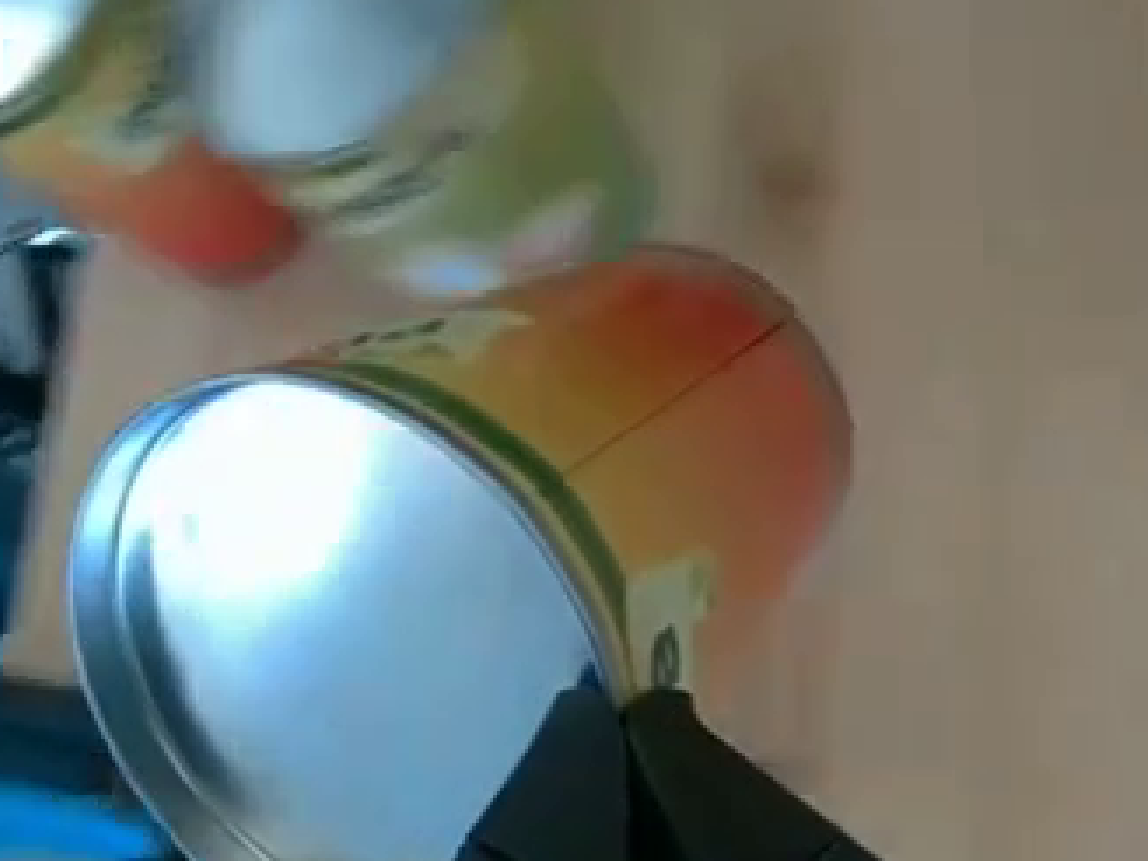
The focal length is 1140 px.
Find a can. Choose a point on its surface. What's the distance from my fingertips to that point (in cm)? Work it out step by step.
Where the fingertips would meet: pixel (611, 747), depth ≈ 10.9 cm
Can: pixel (449, 519), depth ≈ 12.0 cm
Forward = object depth − fingertip depth = 12.0 − 10.9 = 1.1 cm
Right of the fingertips ≈ -1.6 cm
Down from the fingertips ≈ -2.2 cm
Straight-line distance = √(forward² + right² + down²) = √(1.1² + (-1.6)² + (-2.2)²) = 2.9 cm
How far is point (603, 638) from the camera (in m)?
0.103
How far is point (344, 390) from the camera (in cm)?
11.1
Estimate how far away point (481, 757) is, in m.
0.126
